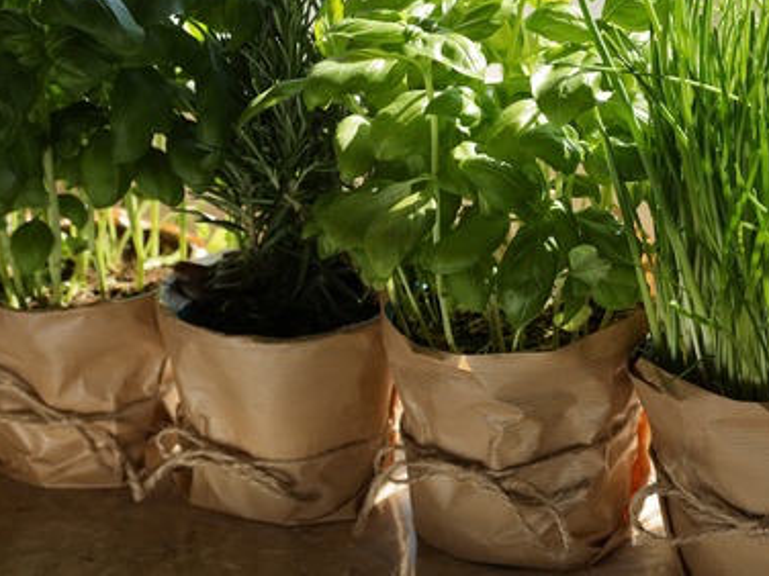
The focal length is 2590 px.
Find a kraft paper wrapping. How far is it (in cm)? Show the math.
Position in the image: (520, 448)
Endpoints: (401, 436), (645, 462)
Size in the image = sqrt((645 - 401)**2 + (462 - 436)**2) = 245 px
True size ~ 11.9 cm
Depth = focal length * true size / size in the image = 2590 * 11.9 / 245 = 125.8 cm
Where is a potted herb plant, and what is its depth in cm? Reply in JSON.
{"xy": [260, 193], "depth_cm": 131.9}
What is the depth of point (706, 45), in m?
1.175
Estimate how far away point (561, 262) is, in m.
1.202
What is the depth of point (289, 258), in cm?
135.1
